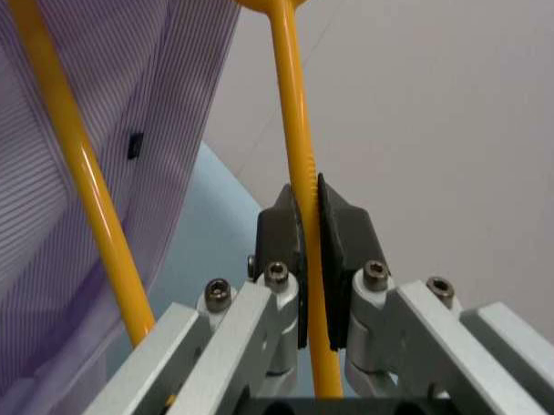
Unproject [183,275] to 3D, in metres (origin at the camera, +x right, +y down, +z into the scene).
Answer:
(-0.163, 0.089, 0.519)

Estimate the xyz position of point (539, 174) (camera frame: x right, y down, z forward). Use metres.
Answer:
(0.450, -0.043, 0.497)

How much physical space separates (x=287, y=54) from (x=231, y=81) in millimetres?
488

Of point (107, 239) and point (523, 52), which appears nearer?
point (107, 239)

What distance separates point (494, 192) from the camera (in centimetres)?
51.1

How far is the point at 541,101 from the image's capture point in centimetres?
49.5

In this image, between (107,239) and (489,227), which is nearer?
(107,239)

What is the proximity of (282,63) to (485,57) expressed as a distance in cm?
54.3

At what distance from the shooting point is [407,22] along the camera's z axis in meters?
0.53

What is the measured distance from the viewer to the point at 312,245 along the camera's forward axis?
0.398 feet

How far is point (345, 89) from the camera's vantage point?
1.809ft

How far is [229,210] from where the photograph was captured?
0.55 metres

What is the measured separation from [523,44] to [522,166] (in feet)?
0.51

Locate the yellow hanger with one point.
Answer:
[294, 124]

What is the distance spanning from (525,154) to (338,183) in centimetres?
31.8

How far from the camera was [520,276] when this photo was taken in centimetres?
50.7

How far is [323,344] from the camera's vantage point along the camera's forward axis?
0.399 feet

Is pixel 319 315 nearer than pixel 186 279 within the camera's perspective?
Yes
